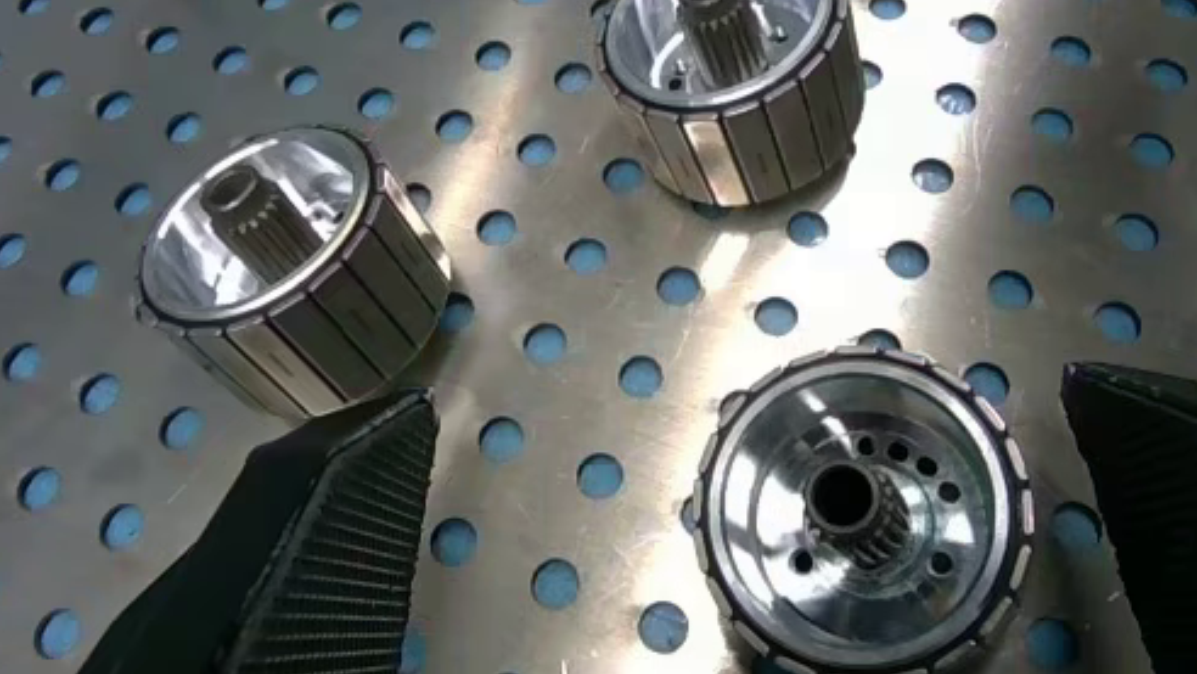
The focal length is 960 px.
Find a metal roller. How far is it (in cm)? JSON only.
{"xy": [295, 268], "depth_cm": 11.8}
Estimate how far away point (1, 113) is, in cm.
16.8
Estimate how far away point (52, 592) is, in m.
0.13
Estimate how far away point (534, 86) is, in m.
0.16
